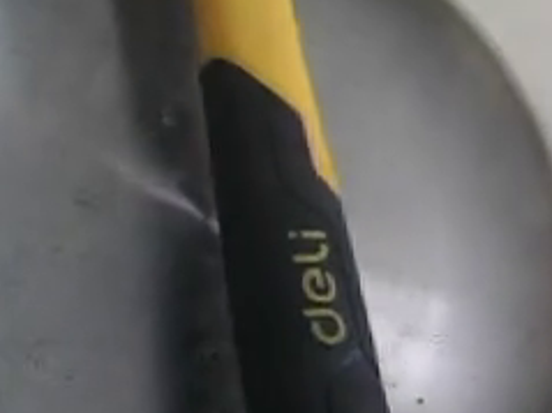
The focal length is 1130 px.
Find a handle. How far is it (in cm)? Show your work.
Pixel: (303, 340)
Endpoints: (216, 195), (337, 174)
Span in pixels = √((337 - 216)² + (195 - 174)²) = 123 px
Real span ≈ 2.7 cm
Distance from the camera = focal length × real span / span in pixels = 1130 × 2.7 / 123 = 24.8 cm
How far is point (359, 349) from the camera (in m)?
0.23
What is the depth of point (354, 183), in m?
0.30
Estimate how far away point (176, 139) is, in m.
0.28
